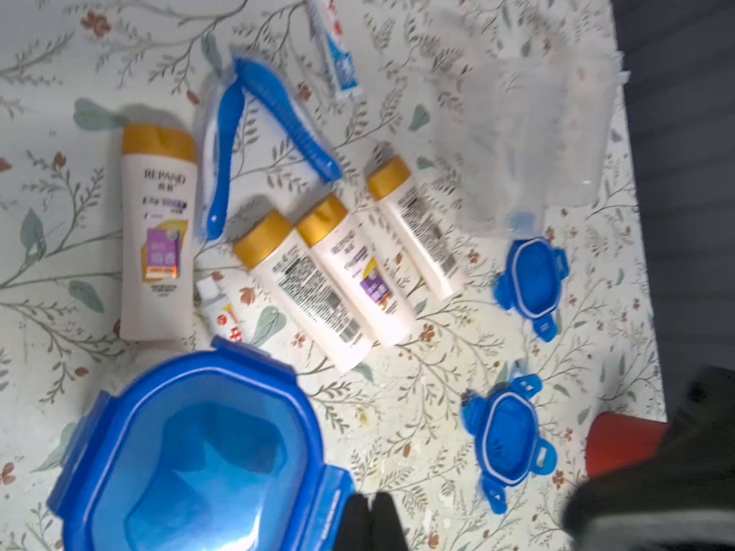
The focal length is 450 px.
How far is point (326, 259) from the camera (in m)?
0.321
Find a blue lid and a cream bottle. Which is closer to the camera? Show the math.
Blue lid: pixel (528, 287), depth ≈ 47.2 cm
Cream bottle: pixel (332, 232), depth ≈ 32.2 cm
Compare the depths: 32.2 < 47.2
Closer: cream bottle
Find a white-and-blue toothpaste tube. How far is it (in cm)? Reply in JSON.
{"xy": [328, 29], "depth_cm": 34.4}
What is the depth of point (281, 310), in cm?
32.1
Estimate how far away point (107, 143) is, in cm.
26.8
